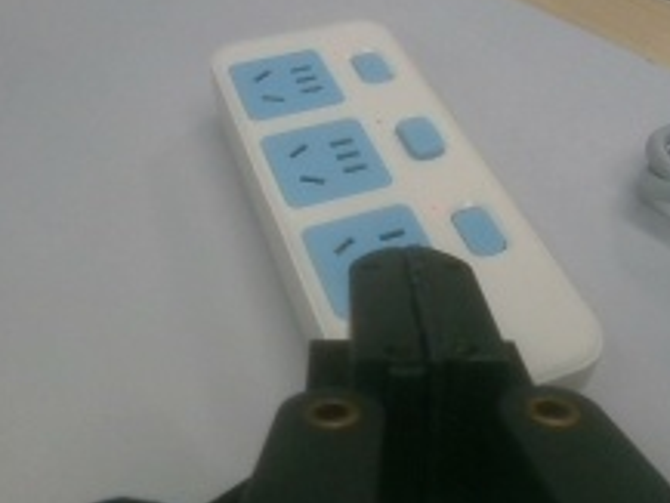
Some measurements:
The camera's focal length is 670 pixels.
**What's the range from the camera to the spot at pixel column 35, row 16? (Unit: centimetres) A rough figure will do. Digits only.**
32

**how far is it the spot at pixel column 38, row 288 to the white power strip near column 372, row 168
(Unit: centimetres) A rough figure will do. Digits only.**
11

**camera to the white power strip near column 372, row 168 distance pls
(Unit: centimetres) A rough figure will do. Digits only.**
21

